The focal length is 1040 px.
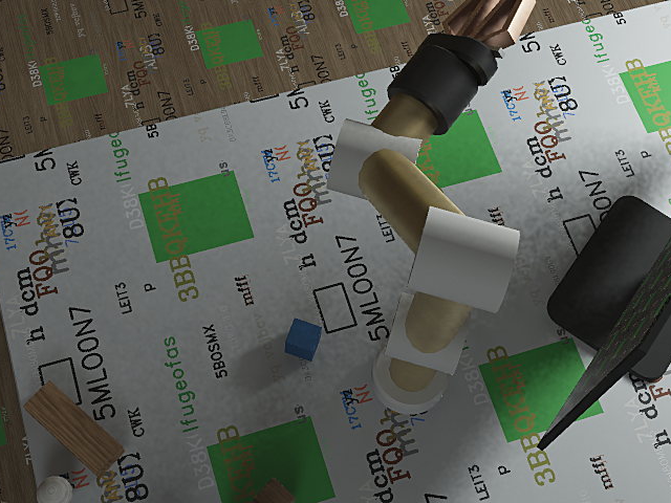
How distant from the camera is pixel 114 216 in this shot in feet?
4.448

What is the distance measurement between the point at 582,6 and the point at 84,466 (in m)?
1.631

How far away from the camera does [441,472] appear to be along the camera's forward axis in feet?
4.090

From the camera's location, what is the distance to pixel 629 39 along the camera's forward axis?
151.1 cm

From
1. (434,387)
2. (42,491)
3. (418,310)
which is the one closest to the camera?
(418,310)

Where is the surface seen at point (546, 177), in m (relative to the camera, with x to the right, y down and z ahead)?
(0.287, -0.101, 1.413)

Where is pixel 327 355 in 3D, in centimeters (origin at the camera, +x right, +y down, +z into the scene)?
(-1.0, 13.0, 129.7)

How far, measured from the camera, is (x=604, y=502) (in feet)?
4.077

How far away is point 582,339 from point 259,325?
40.8 centimetres

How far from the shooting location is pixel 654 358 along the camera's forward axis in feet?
4.290

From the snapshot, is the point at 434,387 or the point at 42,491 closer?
the point at 42,491

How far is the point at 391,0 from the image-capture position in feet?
7.656

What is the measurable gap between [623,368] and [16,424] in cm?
133.6

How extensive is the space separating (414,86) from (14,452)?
1.221 metres

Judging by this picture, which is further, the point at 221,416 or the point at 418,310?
the point at 221,416

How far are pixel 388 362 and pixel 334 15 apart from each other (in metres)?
1.239

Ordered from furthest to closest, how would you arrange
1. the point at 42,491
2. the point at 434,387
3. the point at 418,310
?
the point at 434,387 > the point at 42,491 > the point at 418,310

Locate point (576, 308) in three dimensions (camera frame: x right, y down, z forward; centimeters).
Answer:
(30.8, 7.3, 132.9)

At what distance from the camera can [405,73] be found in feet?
3.353

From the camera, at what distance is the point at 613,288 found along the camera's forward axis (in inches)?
52.86

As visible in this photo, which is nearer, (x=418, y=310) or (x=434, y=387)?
(x=418, y=310)

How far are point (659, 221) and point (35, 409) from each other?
2.728ft

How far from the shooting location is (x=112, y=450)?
3.961 feet
